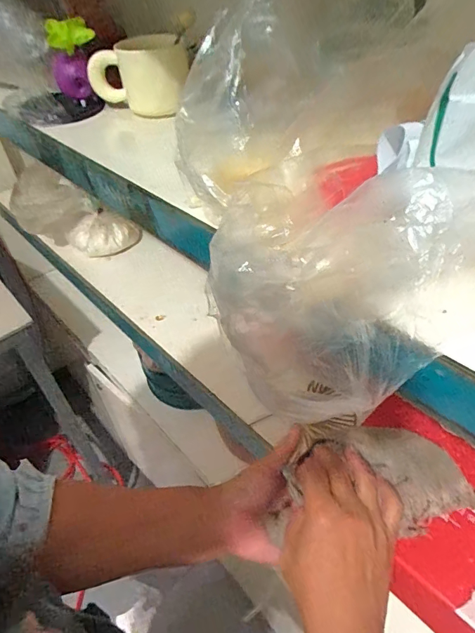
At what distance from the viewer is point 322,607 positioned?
286 mm

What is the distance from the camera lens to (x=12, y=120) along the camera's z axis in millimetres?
595

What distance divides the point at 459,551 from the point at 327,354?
260 mm

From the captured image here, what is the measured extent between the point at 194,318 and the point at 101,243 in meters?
0.270

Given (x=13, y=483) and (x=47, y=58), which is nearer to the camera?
(x=13, y=483)

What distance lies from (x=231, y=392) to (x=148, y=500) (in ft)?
0.613

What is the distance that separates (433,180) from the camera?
17.8 cm

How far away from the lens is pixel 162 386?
33.95 inches

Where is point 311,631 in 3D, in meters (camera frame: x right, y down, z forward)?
(0.050, 0.213, 0.279)

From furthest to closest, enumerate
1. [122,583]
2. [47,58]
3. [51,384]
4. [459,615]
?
[122,583] > [51,384] > [47,58] > [459,615]

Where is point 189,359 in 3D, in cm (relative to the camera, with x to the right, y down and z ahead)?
(-7.1, 6.4, 60.8)

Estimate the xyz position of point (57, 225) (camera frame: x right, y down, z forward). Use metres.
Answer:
(-0.354, -0.179, 0.809)

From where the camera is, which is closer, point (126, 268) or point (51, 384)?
point (126, 268)

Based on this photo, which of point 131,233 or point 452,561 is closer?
point 452,561

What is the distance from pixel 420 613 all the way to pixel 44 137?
0.647 meters

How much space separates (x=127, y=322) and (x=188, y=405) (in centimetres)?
30.0

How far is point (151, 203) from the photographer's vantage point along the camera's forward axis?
0.410 metres

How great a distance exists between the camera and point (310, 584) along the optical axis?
296 mm

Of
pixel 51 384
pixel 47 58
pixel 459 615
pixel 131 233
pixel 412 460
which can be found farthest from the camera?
pixel 51 384

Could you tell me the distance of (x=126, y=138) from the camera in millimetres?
588

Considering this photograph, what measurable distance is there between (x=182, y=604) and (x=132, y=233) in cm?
99.9

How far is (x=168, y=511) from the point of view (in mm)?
397

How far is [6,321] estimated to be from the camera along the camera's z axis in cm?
126.1
